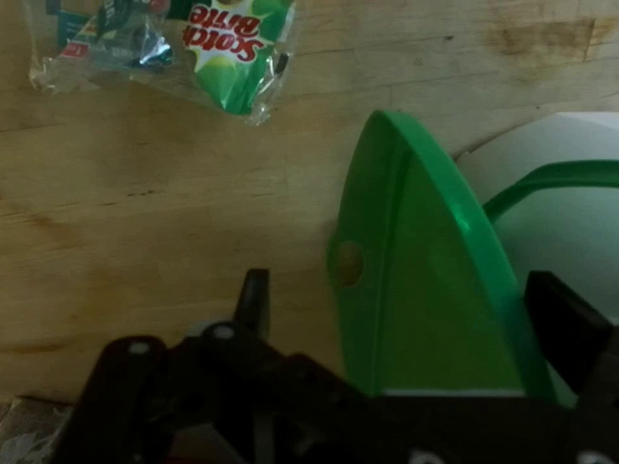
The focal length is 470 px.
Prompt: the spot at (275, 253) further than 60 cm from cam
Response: No.

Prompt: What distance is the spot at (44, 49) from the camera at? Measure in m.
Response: About 0.220 m.

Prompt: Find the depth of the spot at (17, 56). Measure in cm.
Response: About 25.3 cm.

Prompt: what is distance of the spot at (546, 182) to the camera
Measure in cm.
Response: About 20.3 cm.

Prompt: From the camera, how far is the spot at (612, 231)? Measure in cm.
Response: About 18.6 cm.

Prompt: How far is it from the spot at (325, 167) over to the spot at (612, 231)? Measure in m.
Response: About 0.166 m.

